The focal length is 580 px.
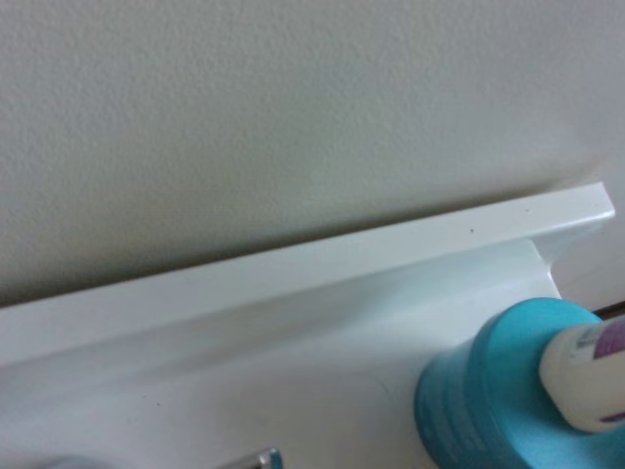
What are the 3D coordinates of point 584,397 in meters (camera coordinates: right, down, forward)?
(0.097, 0.059, 0.218)

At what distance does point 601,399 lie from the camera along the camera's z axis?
0.21 metres

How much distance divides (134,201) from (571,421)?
18.7 cm

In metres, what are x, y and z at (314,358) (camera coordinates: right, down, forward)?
(-0.003, 0.069, 0.337)

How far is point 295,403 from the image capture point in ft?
1.06

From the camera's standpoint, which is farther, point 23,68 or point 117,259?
point 117,259

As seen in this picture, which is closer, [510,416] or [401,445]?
[510,416]

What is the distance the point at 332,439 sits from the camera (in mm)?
322

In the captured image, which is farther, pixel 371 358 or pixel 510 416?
pixel 371 358

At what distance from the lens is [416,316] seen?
0.36m

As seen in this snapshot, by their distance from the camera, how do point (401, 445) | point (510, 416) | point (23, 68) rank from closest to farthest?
point (23, 68), point (510, 416), point (401, 445)

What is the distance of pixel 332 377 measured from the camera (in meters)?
0.34

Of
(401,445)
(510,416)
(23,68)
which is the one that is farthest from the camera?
(401,445)

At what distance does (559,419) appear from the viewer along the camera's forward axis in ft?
0.77

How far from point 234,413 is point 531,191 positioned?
0.21m

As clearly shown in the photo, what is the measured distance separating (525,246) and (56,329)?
9.35 inches

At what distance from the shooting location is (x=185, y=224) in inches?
9.64

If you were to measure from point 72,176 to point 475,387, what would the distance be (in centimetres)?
17.7

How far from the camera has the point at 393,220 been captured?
12.24 inches

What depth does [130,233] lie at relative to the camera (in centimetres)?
23.7

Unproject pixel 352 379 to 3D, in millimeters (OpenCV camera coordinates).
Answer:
(18, 82, 338)
